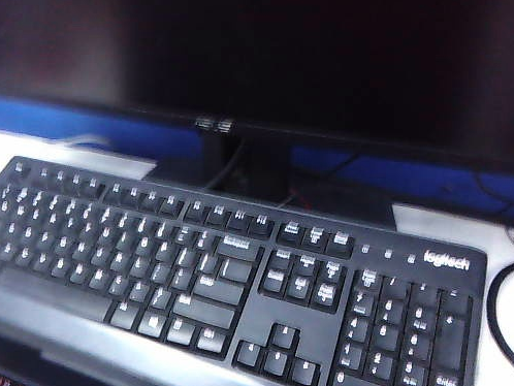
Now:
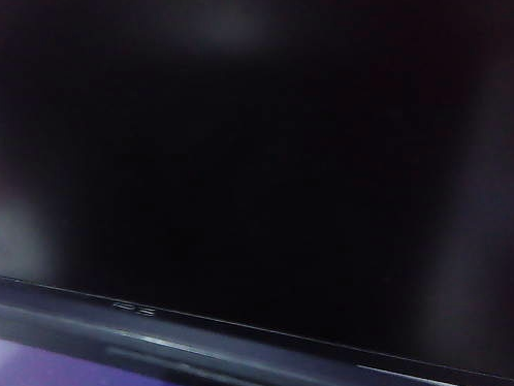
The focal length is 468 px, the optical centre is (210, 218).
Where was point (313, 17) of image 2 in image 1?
out of view
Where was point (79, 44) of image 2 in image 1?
out of view
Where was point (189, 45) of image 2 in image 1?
out of view
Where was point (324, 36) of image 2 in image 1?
out of view
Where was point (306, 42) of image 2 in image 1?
out of view
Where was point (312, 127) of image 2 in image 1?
out of view
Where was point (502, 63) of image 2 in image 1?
out of view
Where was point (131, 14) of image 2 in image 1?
out of view
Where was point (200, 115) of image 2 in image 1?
out of view
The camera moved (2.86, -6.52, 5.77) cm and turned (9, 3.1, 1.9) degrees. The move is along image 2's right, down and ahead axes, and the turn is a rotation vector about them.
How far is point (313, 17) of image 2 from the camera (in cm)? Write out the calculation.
Same point in image 1: out of view, so can't triangulate
Depth by eye ≈ 15.0 cm
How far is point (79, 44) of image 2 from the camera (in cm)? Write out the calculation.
Same point in image 1: out of view, so can't triangulate
Depth by eye ≈ 18.6 cm
